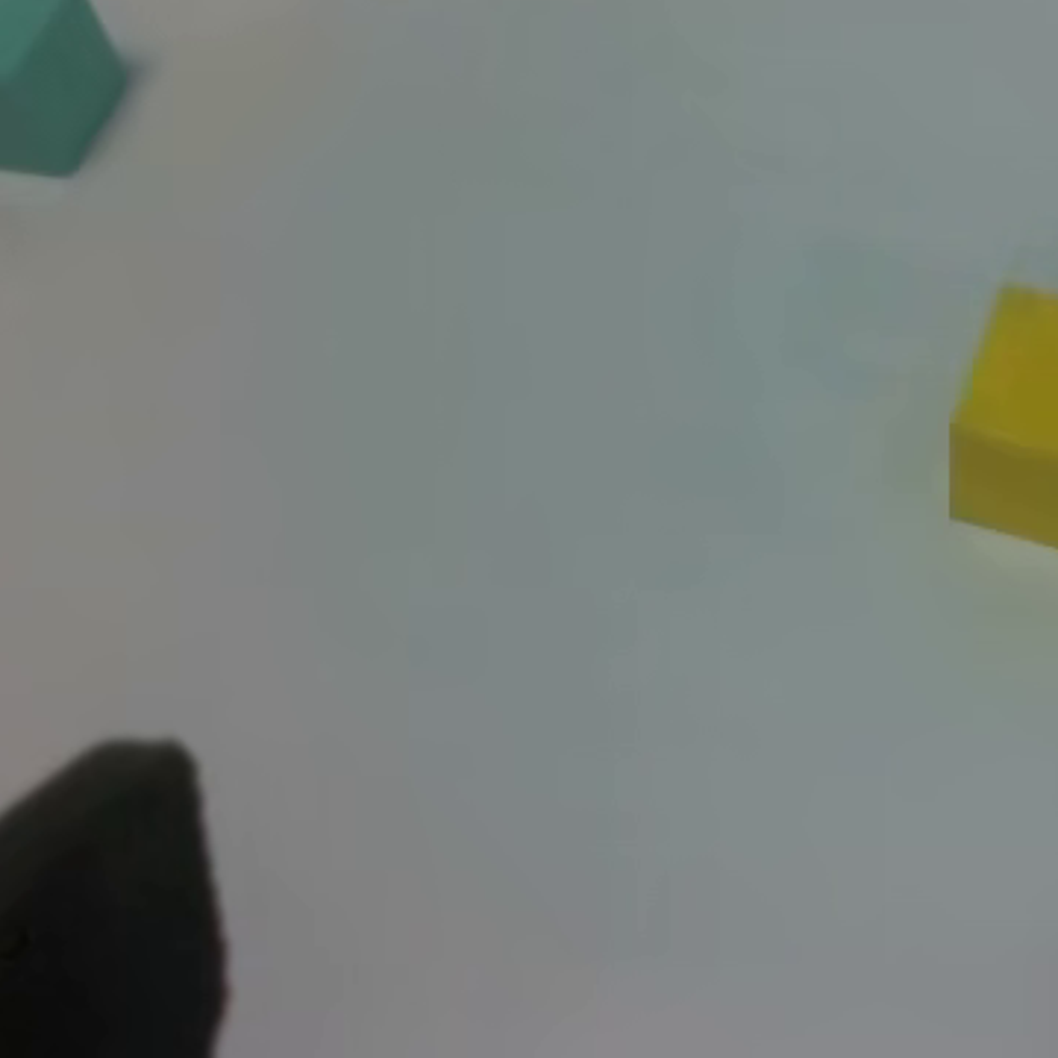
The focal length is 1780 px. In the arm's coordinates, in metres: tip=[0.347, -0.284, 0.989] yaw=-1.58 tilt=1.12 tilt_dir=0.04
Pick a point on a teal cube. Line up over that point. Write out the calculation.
Teal cube: pixel (4, 72)
Where the gripper would land: below the picture
Offset right in the picture: about -0.208 m
Offset up in the picture: about 0.300 m
Picture right, in the arm's axes = (cos(yaw), sin(yaw)) = (cos(-1.58), sin(-1.58)) = (-0.009, -1.000)
Picture up, in the arm's axes = (-sin(yaw), cos(yaw)) = (1.000, -0.009)
Move = offset right * picture right + offset up * picture up = -0.208 * (-0.009, -1.000) + 0.300 * (1.000, -0.009) = (0.302, 0.205) m
Goal = tip + move = (0.347, -0.284) + (0.302, 0.205) = (0.649, -0.079) m
Length of the move = sqrt(0.302^2 + 0.205^2) = 0.365 m
Lined up to begin with (within 0.02 m)? 0.365 >= 0.02, so no
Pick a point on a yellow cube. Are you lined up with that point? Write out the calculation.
Yellow cube: pixel (1056, 418)
Where the gripper would land: below the picture
Offset right in the picture: about 0.042 m
Offset up in the picture: about 0.177 m
Picture right, in the arm's axes = (cos(yaw), sin(yaw)) = (cos(-1.58), sin(-1.58)) = (-0.009, -1.000)
Picture up, in the arm's axes = (-sin(yaw), cos(yaw)) = (1.000, -0.009)
Move = offset right * picture right + offset up * picture up = 0.042 * (-0.009, -1.000) + 0.177 * (1.000, -0.009) = (0.177, -0.044) m
Goal = tip + move = (0.347, -0.284) + (0.177, -0.044) = (0.524, -0.328) m
Length of the move = sqrt(0.177^2 + (-0.044)^2) = 0.182 m
Lined up (within 0.02 m)? 0.182 >= 0.02, so no
